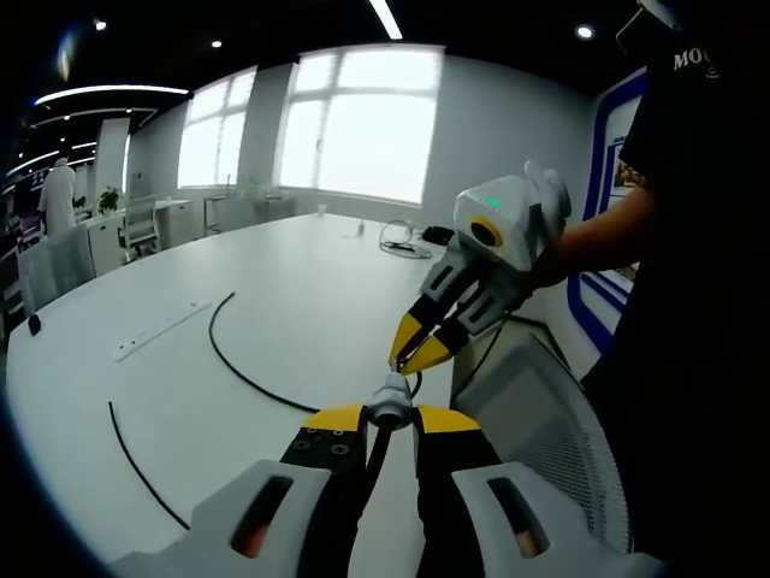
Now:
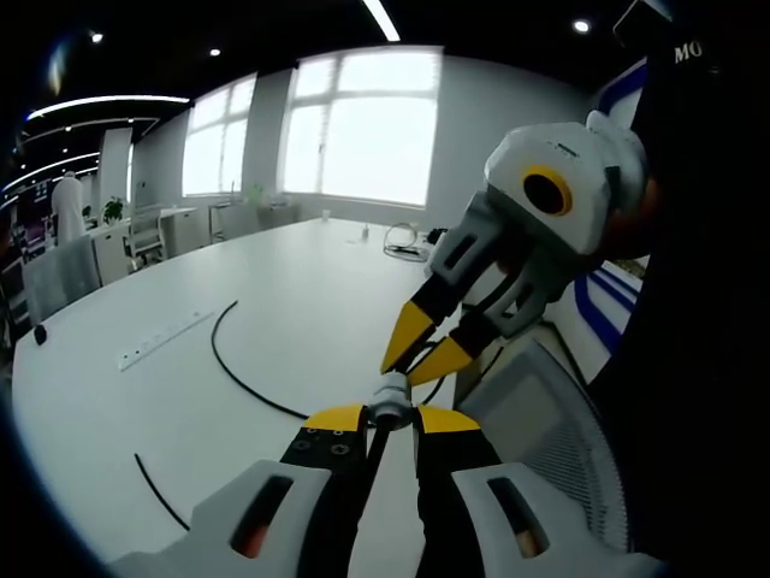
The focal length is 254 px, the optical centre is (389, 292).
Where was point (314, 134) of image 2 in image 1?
[312, 129]
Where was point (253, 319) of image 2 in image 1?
[250, 311]
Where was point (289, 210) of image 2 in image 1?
[285, 204]
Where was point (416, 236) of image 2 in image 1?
[412, 233]
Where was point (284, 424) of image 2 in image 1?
[283, 415]
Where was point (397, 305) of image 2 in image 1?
[394, 300]
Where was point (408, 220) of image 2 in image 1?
[404, 218]
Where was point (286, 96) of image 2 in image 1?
[286, 91]
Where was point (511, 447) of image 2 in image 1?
[509, 439]
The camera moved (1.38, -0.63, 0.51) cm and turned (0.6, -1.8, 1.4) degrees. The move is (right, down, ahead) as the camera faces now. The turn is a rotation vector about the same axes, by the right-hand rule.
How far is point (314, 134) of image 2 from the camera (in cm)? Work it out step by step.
Same point in image 1: (312, 129)
Lens distortion: too large to triangulate
Depth ≈ 238.0 cm
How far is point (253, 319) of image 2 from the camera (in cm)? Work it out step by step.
Same point in image 1: (250, 311)
Lens distortion: too large to triangulate
Depth ≈ 53.0 cm
